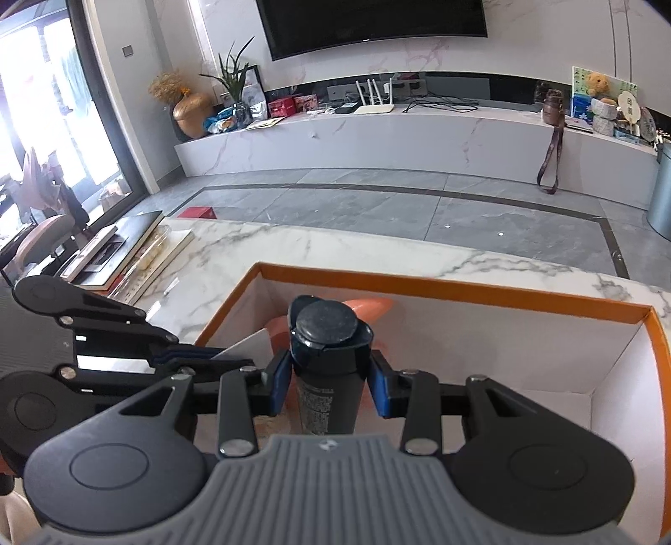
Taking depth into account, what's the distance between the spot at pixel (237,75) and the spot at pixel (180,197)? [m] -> 0.930
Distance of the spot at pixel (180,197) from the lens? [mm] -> 1978
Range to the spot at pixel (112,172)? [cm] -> 231.0
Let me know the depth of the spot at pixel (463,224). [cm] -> 106.2
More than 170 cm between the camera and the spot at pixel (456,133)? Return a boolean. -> false
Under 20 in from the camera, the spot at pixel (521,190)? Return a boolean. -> false
